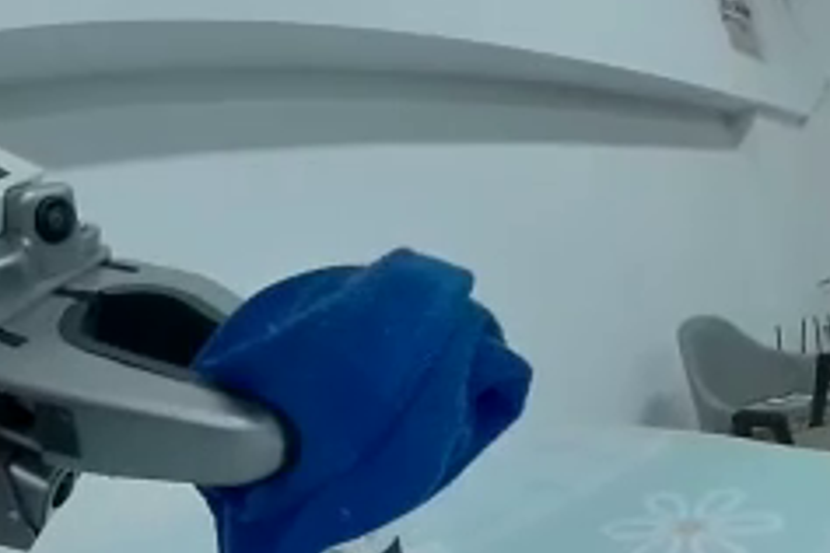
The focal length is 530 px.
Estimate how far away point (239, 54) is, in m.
0.790
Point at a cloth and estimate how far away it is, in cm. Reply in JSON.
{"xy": [390, 376], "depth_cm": 13.9}
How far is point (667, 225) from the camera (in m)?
1.544
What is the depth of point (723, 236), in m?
1.750
